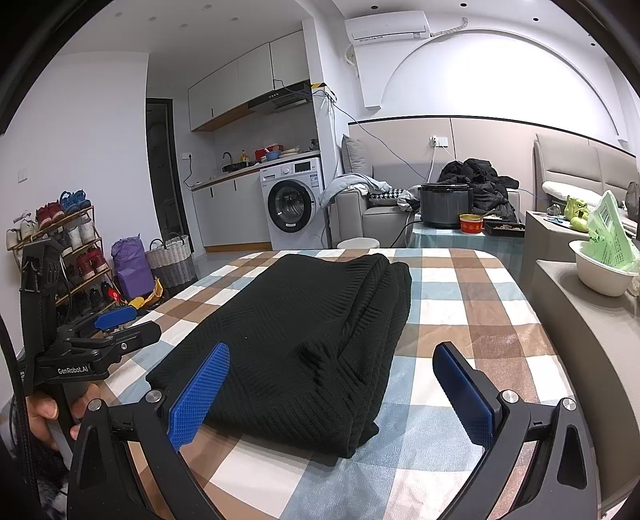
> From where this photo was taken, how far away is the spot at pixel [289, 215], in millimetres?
2480 millimetres
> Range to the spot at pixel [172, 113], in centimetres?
232.0 centimetres
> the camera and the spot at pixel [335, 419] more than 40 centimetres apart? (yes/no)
no
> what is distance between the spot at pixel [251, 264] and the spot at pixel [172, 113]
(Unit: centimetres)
340.8 centimetres
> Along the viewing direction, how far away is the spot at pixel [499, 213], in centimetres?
122.8 centimetres
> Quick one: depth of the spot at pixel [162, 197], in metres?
2.745 metres
